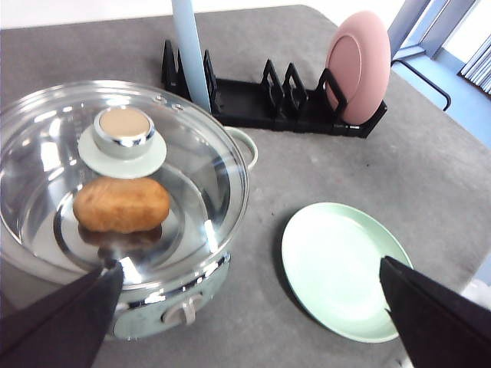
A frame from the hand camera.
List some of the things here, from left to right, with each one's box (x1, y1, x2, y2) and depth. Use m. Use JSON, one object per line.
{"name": "glass pot lid", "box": [0, 80, 248, 288], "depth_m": 0.366}
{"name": "black dish rack", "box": [161, 40, 387, 138], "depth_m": 0.659}
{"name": "green plate", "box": [282, 202, 412, 343], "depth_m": 0.506}
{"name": "pink plate", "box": [326, 11, 390, 125], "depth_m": 0.575}

